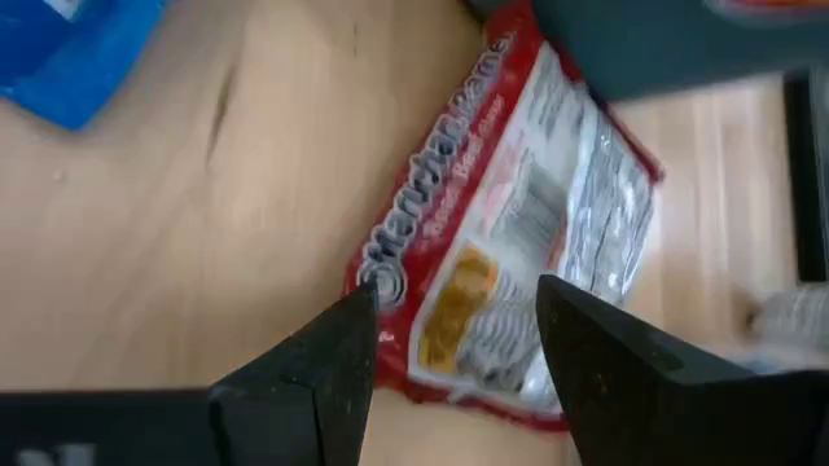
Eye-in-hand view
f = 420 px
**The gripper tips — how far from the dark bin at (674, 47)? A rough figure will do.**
about 5 inches

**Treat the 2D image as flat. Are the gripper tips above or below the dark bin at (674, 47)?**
below

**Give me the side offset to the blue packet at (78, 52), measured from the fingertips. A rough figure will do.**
left by 3 inches

